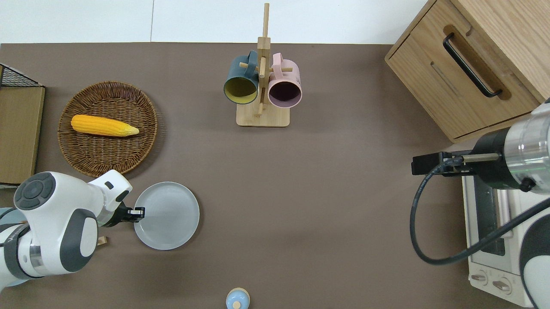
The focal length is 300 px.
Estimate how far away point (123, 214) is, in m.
0.700
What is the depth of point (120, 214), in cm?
69.0
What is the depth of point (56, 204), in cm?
49.5
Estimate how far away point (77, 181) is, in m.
0.551
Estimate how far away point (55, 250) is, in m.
0.489
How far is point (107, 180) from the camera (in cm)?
64.8
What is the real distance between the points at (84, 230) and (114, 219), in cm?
15.2
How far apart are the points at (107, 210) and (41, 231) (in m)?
0.142
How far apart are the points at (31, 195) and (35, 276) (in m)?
0.141
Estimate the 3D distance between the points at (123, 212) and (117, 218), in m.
0.024
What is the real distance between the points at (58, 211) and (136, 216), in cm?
25.4
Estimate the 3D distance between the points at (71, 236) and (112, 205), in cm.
13.2
